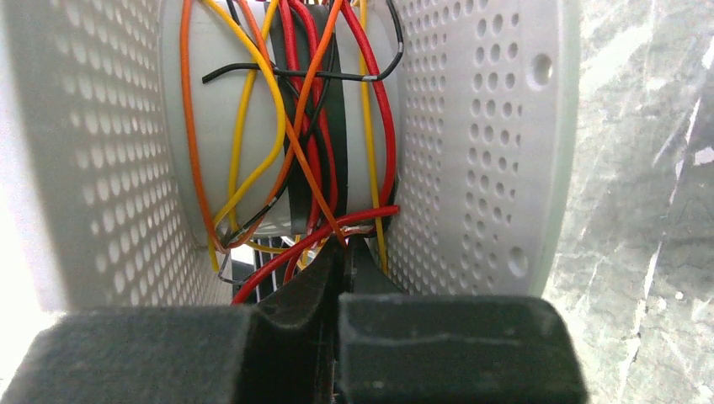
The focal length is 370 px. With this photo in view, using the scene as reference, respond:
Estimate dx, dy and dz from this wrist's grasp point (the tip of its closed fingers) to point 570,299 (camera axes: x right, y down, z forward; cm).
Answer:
(12.4, 3.8, 5.7)

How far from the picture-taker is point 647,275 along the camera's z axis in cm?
15.6

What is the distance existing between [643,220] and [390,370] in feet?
0.590

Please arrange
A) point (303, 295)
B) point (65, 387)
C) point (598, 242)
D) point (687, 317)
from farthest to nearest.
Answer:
1. point (598, 242)
2. point (687, 317)
3. point (303, 295)
4. point (65, 387)

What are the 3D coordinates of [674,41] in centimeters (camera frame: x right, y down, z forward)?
(13.2, -6.7, 15.3)

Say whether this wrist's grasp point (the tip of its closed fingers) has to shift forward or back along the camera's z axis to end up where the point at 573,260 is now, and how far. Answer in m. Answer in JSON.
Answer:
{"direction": "forward", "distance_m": 0.058}

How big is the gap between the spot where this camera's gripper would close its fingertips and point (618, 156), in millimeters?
141

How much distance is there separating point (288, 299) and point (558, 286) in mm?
196

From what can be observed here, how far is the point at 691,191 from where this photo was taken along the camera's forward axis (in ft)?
0.456

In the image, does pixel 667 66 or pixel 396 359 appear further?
pixel 667 66

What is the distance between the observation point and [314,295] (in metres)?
0.085

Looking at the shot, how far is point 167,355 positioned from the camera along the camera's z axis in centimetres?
3.1

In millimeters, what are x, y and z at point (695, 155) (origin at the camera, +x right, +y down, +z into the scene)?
(128, -17, 139)

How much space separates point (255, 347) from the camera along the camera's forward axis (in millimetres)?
35

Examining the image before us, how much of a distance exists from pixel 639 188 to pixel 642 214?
0.012 metres

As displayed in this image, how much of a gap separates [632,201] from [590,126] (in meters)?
0.055

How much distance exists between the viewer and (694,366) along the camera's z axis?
0.434 ft

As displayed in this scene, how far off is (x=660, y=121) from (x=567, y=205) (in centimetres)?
7.4

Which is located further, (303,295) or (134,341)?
(303,295)

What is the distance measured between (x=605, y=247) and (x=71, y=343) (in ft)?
0.694

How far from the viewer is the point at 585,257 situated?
198mm

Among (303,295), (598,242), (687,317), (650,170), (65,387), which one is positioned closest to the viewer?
(65,387)

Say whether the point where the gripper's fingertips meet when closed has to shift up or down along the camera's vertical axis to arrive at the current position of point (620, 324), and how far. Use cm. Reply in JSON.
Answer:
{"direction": "down", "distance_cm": 3.9}

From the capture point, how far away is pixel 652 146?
0.159 meters

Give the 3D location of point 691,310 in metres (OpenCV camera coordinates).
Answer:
(0.123, 0.041, 0.135)

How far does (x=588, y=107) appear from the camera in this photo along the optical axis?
8.16 inches

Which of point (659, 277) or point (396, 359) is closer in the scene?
point (396, 359)
